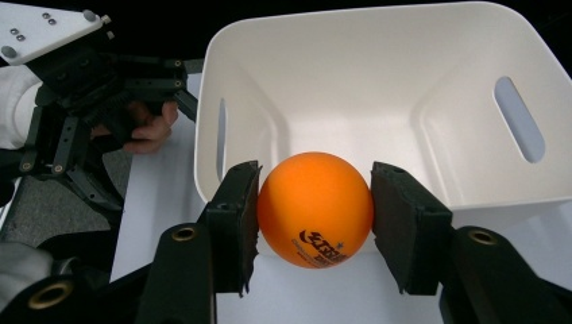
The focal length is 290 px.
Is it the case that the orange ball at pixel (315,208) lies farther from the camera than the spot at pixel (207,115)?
no
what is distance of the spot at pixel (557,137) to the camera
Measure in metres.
I'd estimate 0.216 metres.
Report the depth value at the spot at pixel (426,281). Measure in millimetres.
About 75 millimetres from the camera.
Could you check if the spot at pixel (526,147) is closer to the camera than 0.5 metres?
yes
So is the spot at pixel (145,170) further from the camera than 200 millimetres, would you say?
yes
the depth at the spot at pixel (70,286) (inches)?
About 2.2 inches from the camera.
